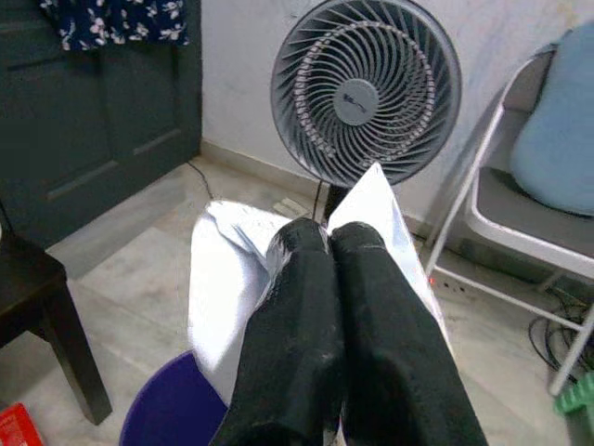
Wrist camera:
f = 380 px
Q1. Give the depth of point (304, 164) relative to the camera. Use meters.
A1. Close to 0.567 meters.

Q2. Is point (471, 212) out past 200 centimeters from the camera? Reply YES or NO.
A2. NO

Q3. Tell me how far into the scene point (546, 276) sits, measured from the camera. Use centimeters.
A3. Its depth is about 117.7 centimeters.

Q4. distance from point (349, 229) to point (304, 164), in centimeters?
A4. 48.0 centimeters or so.

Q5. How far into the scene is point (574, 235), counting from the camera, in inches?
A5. Its depth is about 32.0 inches.

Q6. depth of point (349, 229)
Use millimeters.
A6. 94 millimeters.

